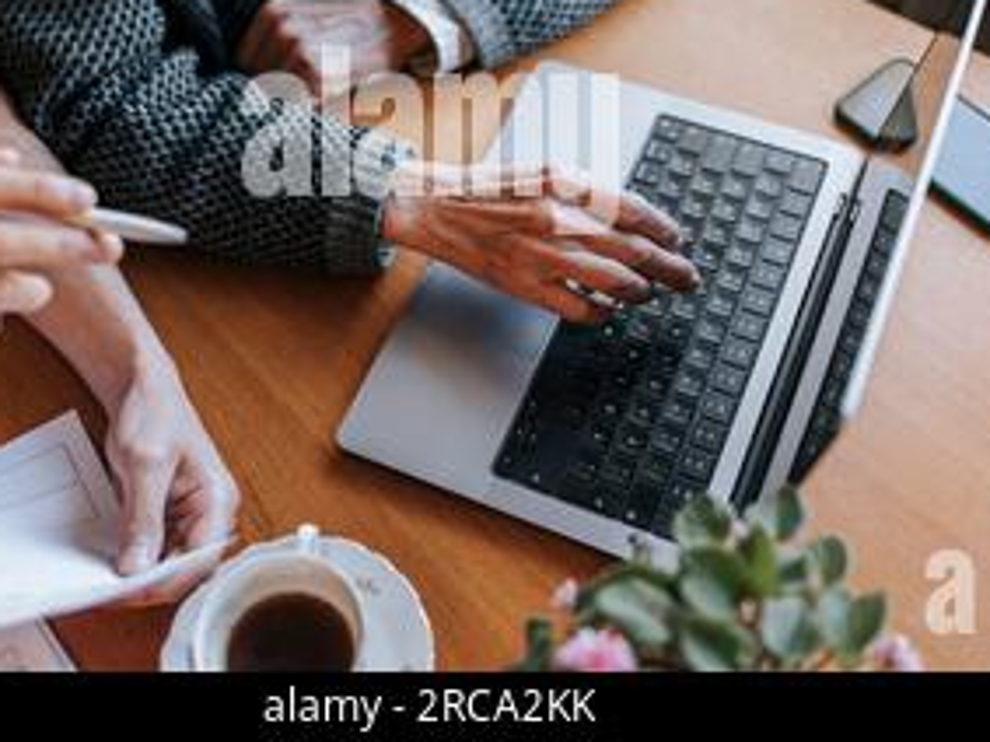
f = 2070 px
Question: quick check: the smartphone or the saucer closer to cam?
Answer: The saucer

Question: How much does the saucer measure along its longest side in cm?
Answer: 12.5 cm

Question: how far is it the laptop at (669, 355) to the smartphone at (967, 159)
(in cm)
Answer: 22.9 cm

